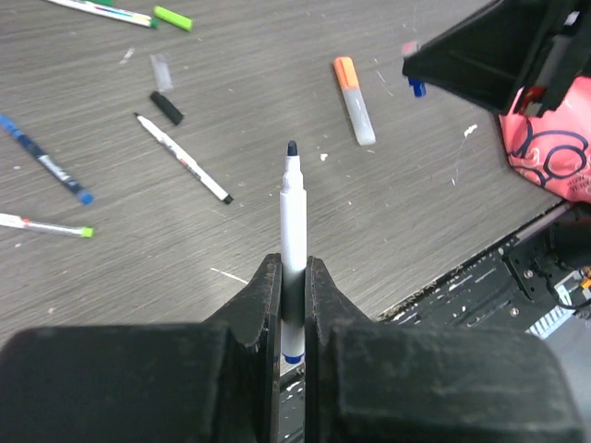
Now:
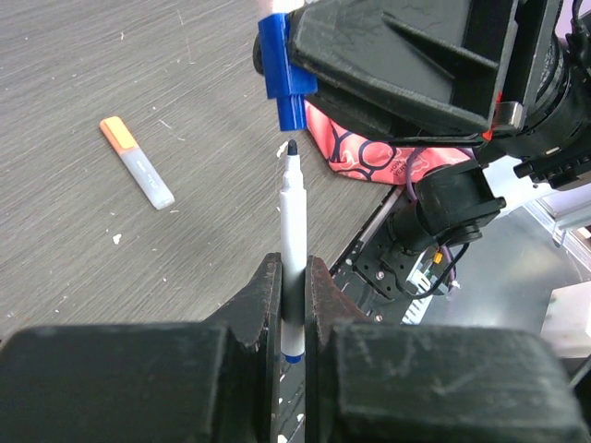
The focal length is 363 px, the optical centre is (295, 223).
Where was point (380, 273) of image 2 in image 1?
[529, 272]
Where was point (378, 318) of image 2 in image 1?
[514, 311]
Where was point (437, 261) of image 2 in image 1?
[584, 286]
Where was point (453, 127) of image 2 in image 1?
moved
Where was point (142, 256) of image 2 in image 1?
[338, 177]
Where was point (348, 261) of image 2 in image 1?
[500, 250]
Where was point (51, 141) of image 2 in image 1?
[296, 63]
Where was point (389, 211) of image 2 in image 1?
[552, 221]
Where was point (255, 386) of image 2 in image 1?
on the gripper
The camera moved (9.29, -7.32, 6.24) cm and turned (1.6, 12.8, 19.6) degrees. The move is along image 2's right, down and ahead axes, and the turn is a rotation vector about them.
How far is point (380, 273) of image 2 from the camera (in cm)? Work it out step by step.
Same point in image 1: (529, 272)
Lens distortion: small
Corrected for the turn = (529, 272) rotated by (-1.6, -12.8, -19.6) degrees = (433, 216)
Parallax in y = 216 - 273 = -57 px
Pixels from centre = 216 - 223 = -7 px
Depth = (focal length * move down - pixels from centre * move ahead) / parallax = (363 * (-7.32) - (-7) * 6.24) / (-57) = (-2657.16 - (-43.68)) / (-57) = -2613.48 / (-57) = 45.9 cm
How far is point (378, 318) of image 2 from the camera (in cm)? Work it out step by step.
Same point in image 1: (514, 311)
Lens distortion: small
Corrected for the turn = (514, 311) rotated by (-1.6, -12.8, -19.6) degrees = (433, 254)
Parallax in y = 254 - 318 = -64 px
Pixels from centre = 254 - 223 = 31 px
Depth = (focal length * move down - pixels from centre * move ahead) / parallax = (363 * (-7.32) - 31 * 6.24) / (-64) = (-2657.16 - 193.44) / (-64) = -2850.6 / (-64) = 44.5 cm
